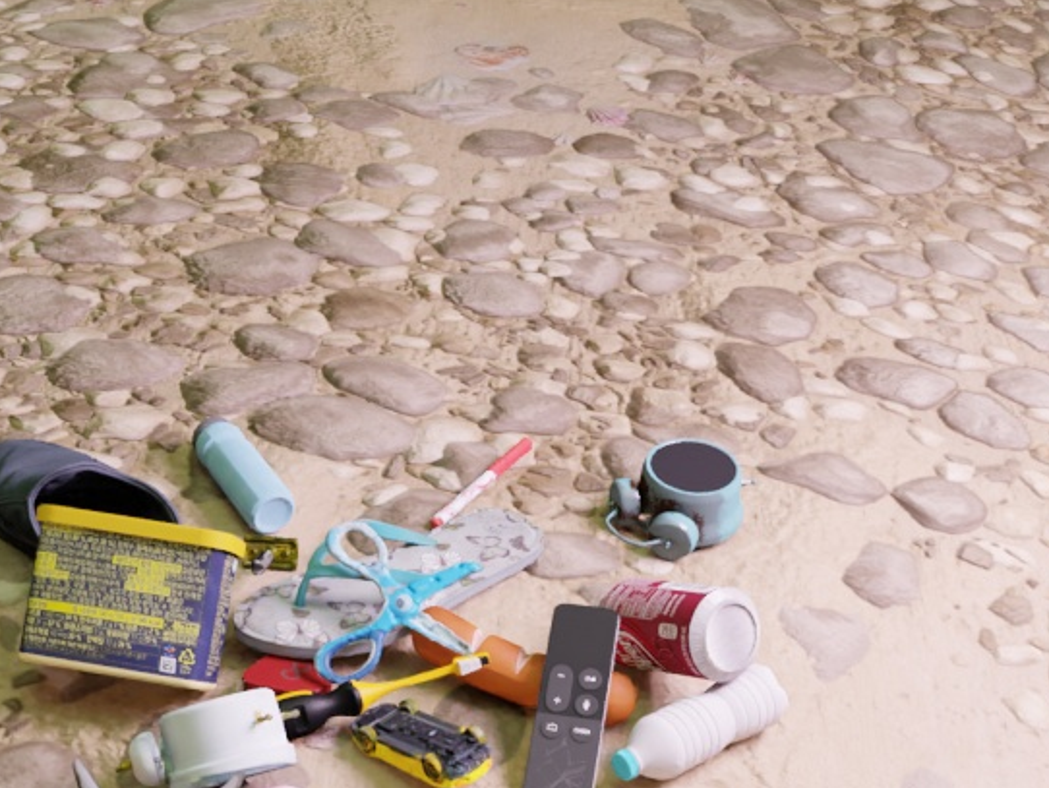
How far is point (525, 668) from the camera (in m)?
1.20
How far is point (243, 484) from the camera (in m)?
1.37
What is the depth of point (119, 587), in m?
1.16
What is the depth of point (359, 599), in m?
1.26
